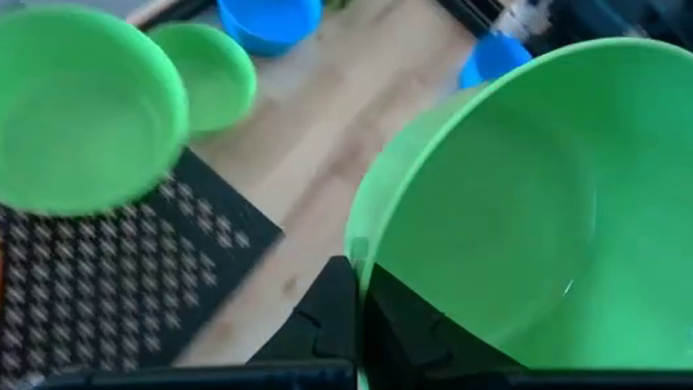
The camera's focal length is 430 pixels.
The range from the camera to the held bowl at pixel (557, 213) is 16 centimetres.
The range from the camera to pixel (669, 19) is 54 centimetres.
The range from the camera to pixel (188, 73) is 45 centimetres.
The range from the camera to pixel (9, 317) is 21 centimetres.
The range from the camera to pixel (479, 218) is 15 centimetres.
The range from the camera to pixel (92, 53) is 25 centimetres.
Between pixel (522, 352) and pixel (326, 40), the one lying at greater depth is pixel (326, 40).
